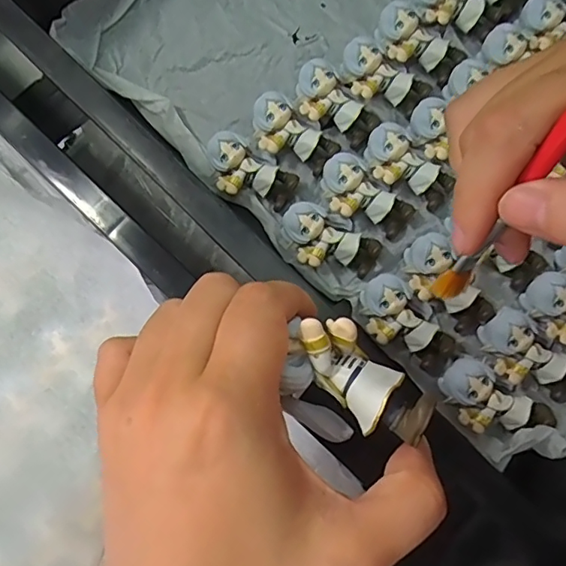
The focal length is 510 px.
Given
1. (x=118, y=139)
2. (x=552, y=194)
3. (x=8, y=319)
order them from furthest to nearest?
(x=8, y=319), (x=118, y=139), (x=552, y=194)

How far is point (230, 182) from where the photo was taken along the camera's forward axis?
329mm

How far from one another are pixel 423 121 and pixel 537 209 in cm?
21.2

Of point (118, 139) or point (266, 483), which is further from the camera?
point (118, 139)

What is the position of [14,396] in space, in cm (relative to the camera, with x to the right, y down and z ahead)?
(-15.8, 6.7, 30.1)

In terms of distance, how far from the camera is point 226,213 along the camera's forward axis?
0.258m

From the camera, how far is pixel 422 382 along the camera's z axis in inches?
12.73

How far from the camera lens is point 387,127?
1.081 ft

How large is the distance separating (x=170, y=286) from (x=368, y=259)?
0.134m

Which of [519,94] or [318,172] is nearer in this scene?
[519,94]

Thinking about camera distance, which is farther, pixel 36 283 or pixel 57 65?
pixel 36 283

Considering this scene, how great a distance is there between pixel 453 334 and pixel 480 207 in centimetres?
19.4

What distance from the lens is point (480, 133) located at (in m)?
0.140

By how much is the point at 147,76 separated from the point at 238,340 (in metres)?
0.288

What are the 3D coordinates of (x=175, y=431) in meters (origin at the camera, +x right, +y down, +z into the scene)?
(-0.029, 0.040, 0.140)

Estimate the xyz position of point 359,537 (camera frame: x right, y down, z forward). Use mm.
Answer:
(21, 70, 140)

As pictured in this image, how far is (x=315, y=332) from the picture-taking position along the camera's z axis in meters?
0.156

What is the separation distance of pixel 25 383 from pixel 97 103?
0.167m

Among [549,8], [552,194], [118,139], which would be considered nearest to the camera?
[552,194]

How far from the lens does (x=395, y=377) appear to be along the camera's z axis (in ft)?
0.529

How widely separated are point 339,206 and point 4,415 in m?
0.237

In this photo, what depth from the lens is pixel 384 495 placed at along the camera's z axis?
0.482ft

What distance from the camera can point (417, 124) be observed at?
1.102 feet
